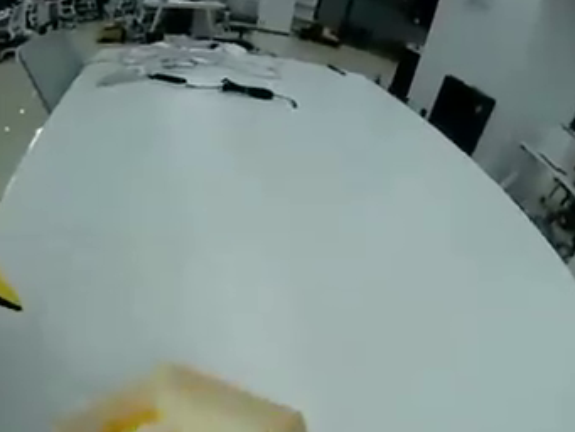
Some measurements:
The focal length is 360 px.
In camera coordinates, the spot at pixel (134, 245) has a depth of 394 millimeters.
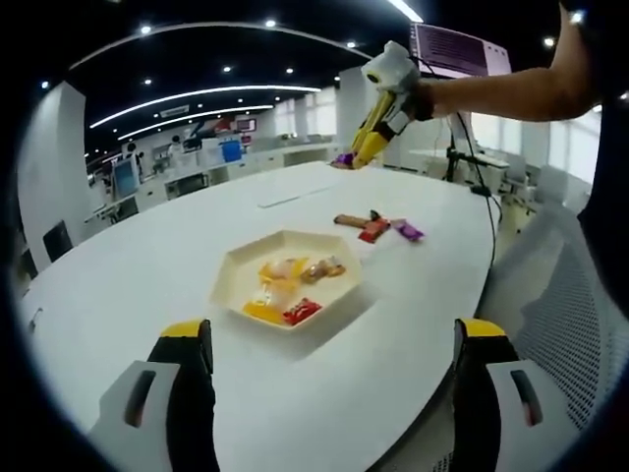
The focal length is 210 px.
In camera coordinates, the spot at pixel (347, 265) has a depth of 311 millimeters.
